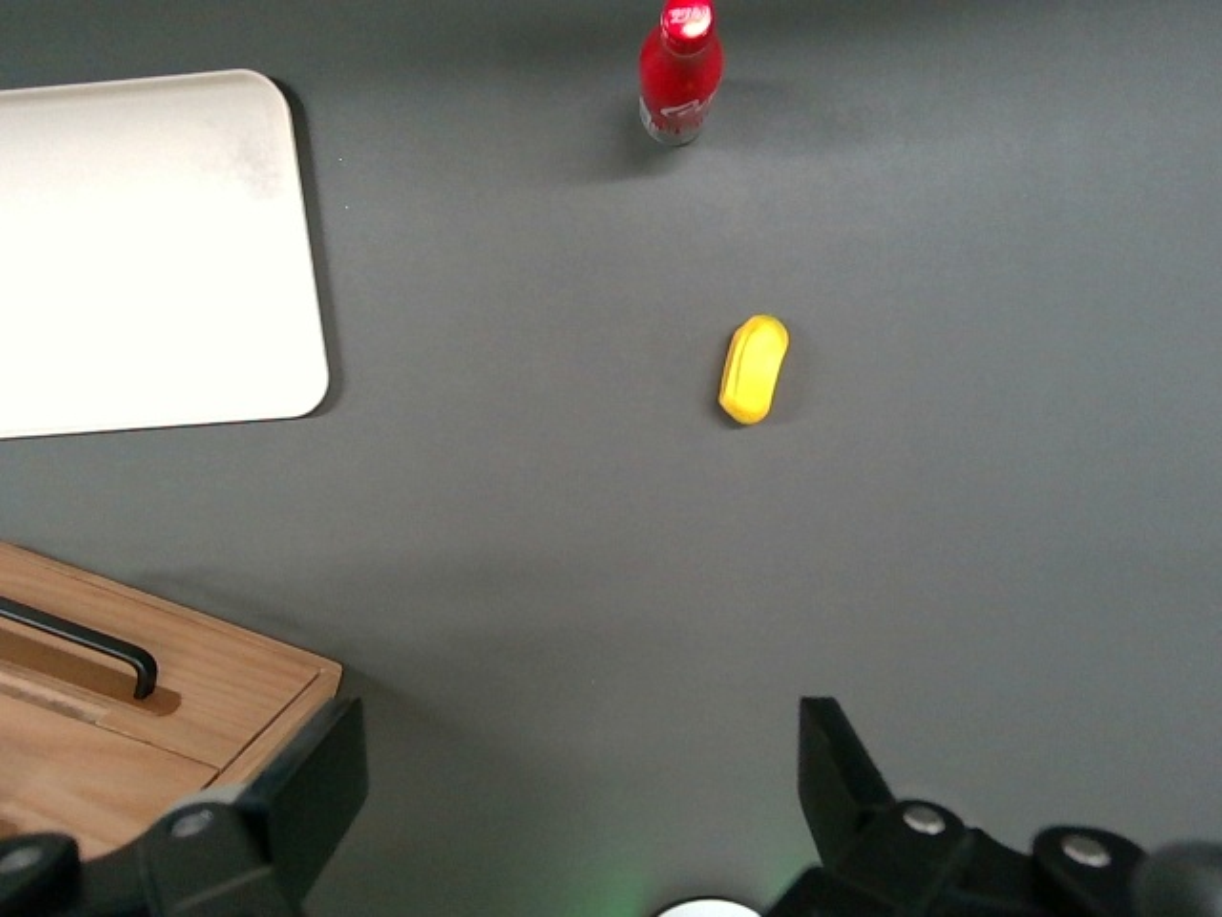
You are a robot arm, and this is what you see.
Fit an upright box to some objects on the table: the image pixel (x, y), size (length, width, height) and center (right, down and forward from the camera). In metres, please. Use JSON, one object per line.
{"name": "yellow plastic object", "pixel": [757, 350], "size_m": [0.082, 0.040, 0.036], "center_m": [0.108, -0.070, 0.573]}

